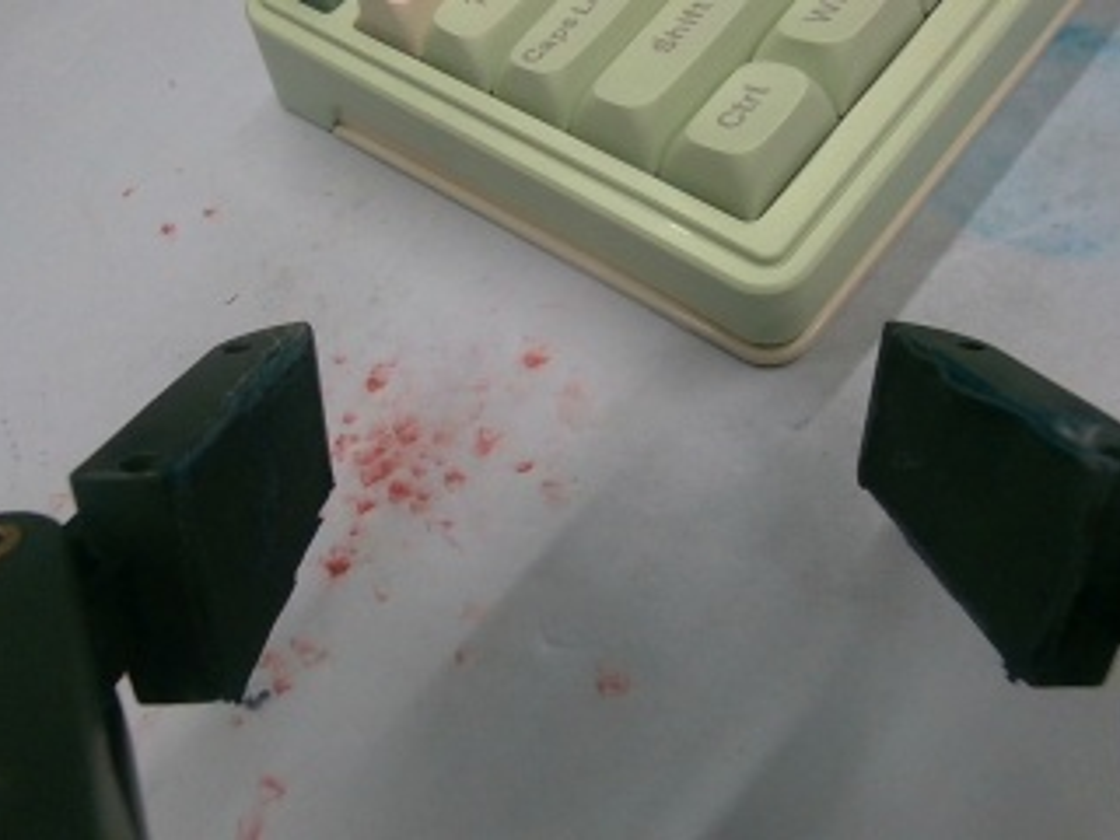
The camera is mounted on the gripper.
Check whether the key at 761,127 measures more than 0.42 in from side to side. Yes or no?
Yes.
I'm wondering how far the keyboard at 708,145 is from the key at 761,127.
0.3 in.
